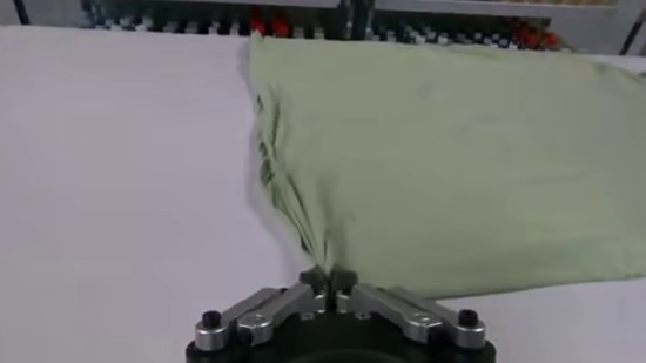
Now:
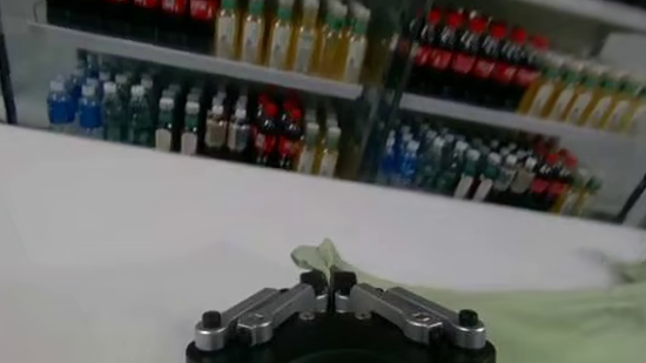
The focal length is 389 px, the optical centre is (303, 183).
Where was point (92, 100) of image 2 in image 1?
hidden
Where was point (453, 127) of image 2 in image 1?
[436, 25]
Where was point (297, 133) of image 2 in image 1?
hidden
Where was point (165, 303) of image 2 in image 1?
[173, 96]
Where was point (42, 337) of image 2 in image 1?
[104, 110]
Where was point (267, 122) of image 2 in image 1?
hidden
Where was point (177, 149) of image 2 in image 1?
hidden
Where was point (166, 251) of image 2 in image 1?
[171, 77]
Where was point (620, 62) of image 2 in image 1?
out of view
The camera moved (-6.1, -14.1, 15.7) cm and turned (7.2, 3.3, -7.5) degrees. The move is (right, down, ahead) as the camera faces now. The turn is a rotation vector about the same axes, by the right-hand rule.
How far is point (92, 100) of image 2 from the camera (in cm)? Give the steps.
Match in image 1: hidden, so can't triangulate
Estimated depth ≈ 106.9 cm
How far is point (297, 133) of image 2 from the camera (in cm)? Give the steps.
Match in image 1: hidden, so can't triangulate
Estimated depth ≈ 117.1 cm
